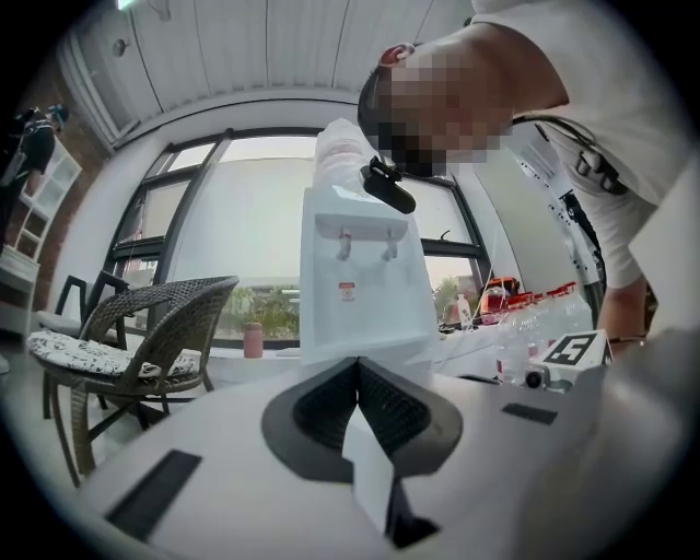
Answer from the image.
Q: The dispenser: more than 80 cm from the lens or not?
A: no
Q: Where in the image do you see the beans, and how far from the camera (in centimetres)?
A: I can't spot any beans.
